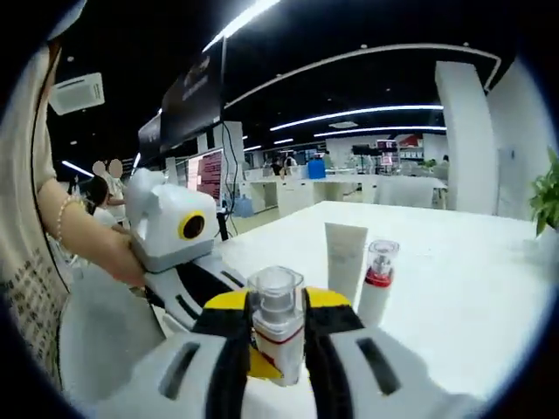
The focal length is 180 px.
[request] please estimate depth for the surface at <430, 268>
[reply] 33.1 cm
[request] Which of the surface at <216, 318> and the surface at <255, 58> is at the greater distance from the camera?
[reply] the surface at <255, 58>
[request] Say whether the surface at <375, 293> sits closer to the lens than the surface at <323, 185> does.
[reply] yes
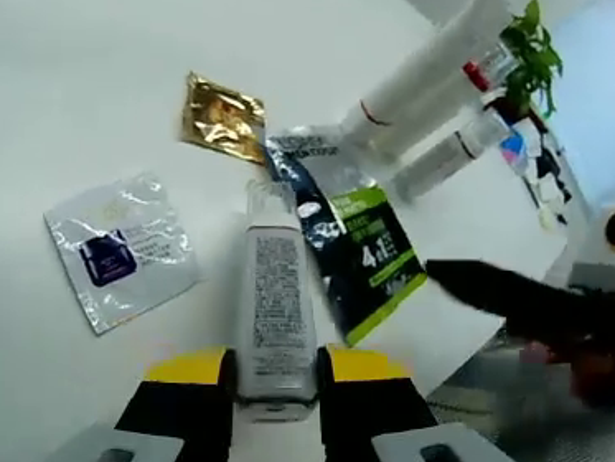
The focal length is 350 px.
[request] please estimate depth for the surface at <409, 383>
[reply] 8.5 cm
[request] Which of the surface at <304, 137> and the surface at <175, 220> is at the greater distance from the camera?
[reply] the surface at <304, 137>
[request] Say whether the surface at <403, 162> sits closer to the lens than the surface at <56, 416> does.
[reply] no
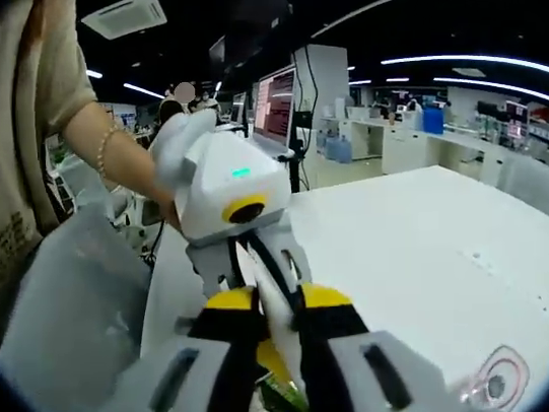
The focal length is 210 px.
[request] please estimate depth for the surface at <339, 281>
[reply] 31.1 cm
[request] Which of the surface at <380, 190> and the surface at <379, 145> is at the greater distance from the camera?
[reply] the surface at <379, 145>
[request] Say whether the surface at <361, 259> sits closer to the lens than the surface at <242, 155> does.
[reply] no
